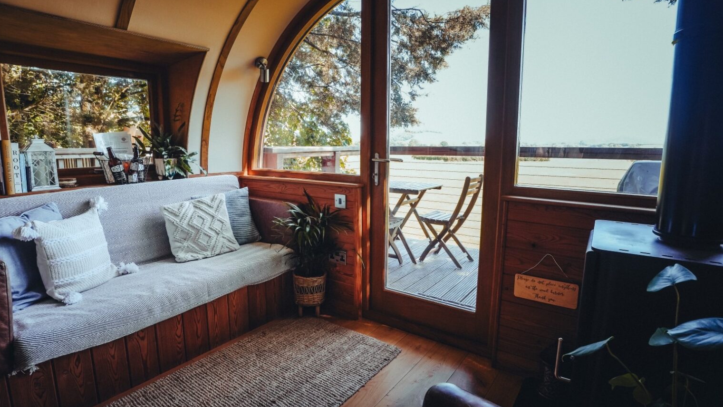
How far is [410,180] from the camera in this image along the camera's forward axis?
8.10ft

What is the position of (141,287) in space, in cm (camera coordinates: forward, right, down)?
(197, -112, 43)

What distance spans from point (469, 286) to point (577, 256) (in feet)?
2.17

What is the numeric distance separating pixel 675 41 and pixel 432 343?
6.11ft

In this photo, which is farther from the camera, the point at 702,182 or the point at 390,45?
the point at 390,45

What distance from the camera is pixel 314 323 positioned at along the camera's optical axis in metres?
2.57

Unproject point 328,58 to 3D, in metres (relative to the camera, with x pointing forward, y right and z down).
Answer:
(2.74, -0.24, -1.04)

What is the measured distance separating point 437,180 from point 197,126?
6.10ft

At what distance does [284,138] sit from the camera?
3.08 meters

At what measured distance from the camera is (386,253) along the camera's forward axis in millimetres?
2574

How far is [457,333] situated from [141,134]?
268cm

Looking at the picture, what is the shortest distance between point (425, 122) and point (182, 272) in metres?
1.68

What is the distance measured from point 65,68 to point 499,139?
276 centimetres

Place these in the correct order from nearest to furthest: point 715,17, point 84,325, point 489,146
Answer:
point 715,17
point 84,325
point 489,146

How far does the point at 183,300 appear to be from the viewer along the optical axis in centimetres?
201

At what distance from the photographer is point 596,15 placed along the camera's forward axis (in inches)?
68.8

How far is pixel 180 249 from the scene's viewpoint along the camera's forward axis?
2.46 m

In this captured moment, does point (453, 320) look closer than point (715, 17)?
No

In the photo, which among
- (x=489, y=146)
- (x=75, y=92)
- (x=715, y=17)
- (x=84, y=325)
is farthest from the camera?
(x=75, y=92)

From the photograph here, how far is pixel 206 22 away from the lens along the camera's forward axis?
2558 millimetres

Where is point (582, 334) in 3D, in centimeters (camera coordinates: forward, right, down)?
(122, 71, 42)

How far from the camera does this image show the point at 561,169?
1.89 metres

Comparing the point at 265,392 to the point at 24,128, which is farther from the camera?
the point at 24,128
